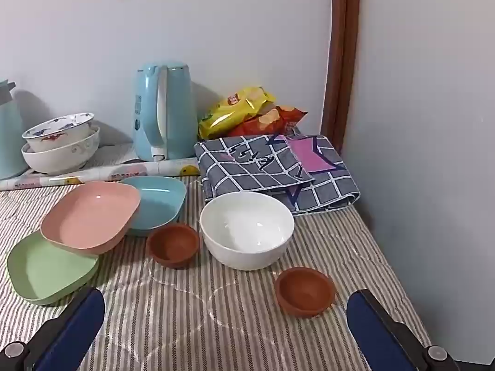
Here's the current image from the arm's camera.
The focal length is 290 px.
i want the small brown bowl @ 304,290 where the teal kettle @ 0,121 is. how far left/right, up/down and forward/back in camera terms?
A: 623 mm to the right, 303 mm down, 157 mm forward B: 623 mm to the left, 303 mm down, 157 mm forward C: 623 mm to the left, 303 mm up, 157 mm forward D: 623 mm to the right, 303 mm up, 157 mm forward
C: 623 mm to the left, 303 mm up, 157 mm forward
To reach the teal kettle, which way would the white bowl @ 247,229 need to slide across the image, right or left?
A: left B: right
A: left
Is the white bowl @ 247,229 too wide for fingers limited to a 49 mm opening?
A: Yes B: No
A: Yes
